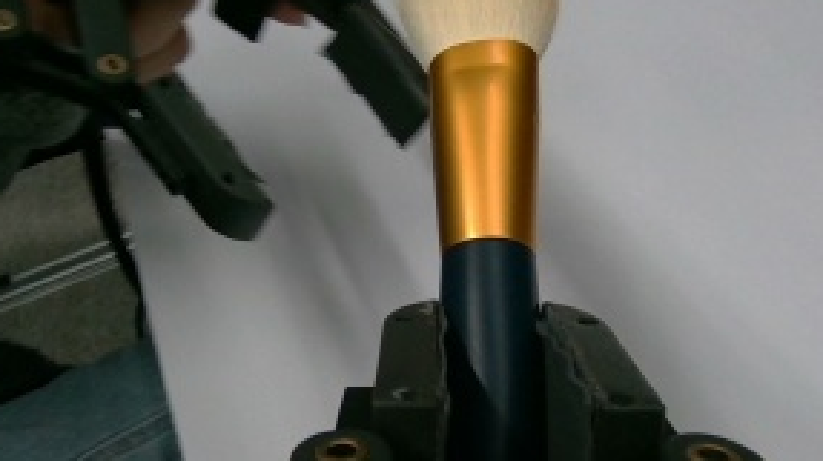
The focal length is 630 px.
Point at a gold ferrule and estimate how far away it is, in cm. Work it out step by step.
Position in the image: (483, 70)
Edge pixels: (484, 41), (484, 236)
Span in pixels = 236 − 41 = 195 px
Actual span ≈ 3.1 cm
Depth = focal length × actual span / span in pixels = 630 × 3.1 / 195 = 10.0 cm
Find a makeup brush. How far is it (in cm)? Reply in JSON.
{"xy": [480, 7], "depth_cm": 9.8}
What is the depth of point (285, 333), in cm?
25.2
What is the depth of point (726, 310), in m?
0.226
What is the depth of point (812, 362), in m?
0.210
